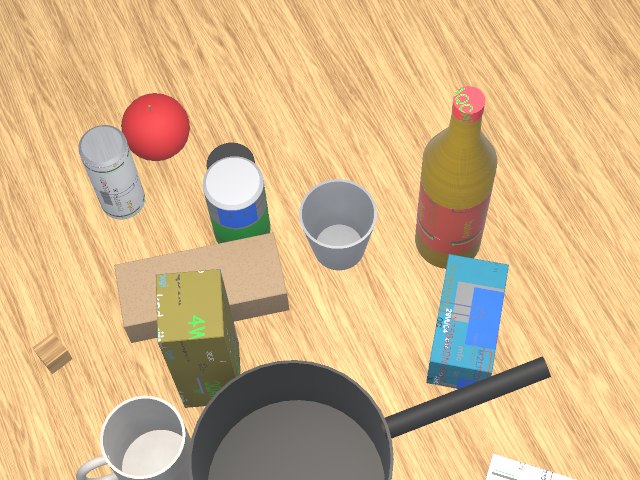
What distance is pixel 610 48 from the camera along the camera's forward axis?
1.513 metres

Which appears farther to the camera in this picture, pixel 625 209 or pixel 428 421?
pixel 625 209

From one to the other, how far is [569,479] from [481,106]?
40.9cm

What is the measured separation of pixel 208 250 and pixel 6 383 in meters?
0.267

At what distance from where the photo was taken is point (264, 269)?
1.341 m

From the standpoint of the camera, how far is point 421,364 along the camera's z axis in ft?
4.400

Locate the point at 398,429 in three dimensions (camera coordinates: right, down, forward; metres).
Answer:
(0.077, 0.186, 1.193)

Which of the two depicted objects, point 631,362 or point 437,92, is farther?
point 437,92

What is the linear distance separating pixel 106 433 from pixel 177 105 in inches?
16.18

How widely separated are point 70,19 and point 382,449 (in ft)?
2.285

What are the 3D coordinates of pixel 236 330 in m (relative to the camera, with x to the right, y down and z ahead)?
(-0.094, 0.102, 1.365)

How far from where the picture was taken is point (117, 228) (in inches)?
56.07

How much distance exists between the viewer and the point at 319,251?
134.2 cm

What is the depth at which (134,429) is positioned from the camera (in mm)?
1285

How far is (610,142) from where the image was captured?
1455 mm

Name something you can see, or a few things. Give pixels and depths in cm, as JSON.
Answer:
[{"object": "can", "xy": [112, 171], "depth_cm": 132.3}]

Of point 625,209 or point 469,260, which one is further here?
point 625,209

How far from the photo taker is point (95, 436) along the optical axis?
1.316m
